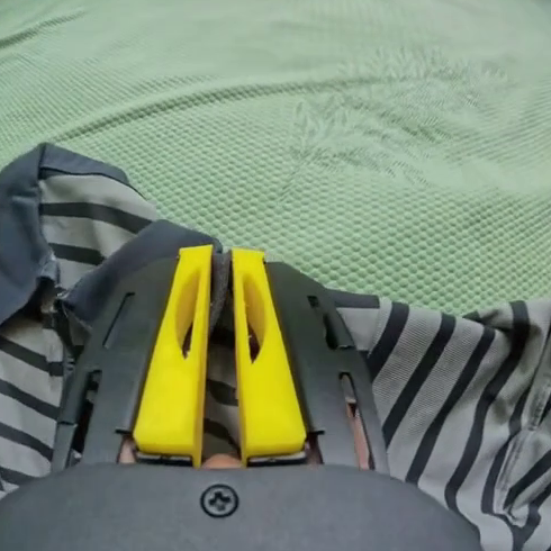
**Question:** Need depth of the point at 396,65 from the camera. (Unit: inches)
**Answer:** 11.6

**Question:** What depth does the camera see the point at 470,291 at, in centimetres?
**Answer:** 21.7

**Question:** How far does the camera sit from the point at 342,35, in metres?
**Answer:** 0.310

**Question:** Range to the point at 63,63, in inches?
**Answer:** 11.3

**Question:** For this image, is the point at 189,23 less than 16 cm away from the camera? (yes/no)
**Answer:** no

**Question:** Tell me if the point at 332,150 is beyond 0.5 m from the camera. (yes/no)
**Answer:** no

